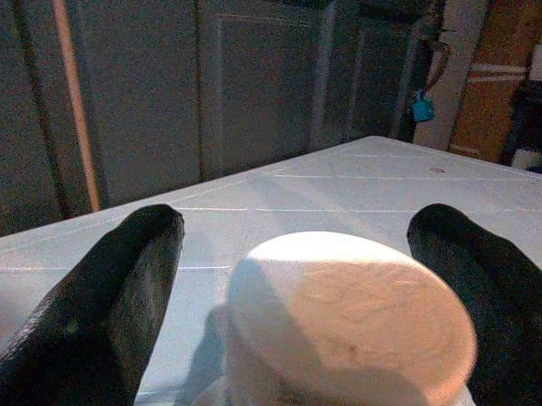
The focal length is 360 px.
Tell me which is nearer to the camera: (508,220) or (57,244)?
(57,244)

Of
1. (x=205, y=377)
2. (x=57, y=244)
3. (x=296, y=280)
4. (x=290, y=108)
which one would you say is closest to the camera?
(x=296, y=280)

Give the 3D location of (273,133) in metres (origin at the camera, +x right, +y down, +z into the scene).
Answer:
(0.003, -0.107, 0.544)

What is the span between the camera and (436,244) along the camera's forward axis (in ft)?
0.285

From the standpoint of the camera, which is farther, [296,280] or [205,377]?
[205,377]

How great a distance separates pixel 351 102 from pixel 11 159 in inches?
21.53

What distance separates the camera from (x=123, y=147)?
14.69 inches

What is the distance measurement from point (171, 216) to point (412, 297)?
0.203 ft

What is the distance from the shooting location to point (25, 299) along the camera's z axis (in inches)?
9.63

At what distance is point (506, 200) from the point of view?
18.61 inches

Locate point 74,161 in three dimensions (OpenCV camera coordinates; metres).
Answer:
(-0.208, -0.044, 0.372)

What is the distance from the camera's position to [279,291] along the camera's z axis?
67 millimetres

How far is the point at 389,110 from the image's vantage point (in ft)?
2.639

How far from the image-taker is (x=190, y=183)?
0.453 m

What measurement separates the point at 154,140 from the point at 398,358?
1.259 ft

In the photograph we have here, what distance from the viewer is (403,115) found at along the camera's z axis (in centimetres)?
85.4

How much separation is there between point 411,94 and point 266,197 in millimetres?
583

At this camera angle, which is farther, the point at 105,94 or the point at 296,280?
the point at 105,94

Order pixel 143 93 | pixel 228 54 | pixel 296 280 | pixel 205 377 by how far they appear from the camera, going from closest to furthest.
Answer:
pixel 296 280 → pixel 205 377 → pixel 143 93 → pixel 228 54

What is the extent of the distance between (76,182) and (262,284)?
377 millimetres

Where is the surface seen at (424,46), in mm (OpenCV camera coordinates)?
(351, -359, 808)

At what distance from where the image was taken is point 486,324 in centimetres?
6.8
